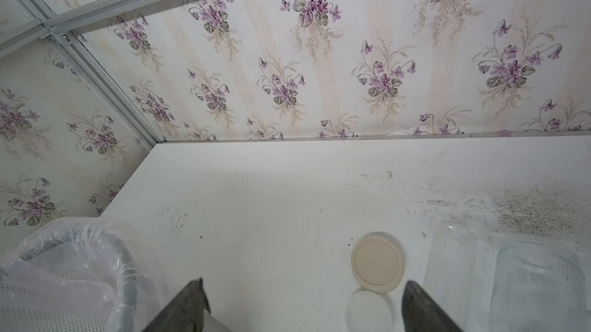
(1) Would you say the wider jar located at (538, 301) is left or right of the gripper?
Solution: right
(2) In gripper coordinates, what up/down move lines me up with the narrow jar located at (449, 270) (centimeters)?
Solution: down by 22.9
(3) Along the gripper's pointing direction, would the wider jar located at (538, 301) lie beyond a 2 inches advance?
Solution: Yes
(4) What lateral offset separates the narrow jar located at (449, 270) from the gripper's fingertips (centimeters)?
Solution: right by 22.0
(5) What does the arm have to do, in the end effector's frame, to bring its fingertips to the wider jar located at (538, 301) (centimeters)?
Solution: right by 30.6, down by 22.1 and forward by 15.1
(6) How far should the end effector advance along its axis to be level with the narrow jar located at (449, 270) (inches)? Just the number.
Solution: 8.0
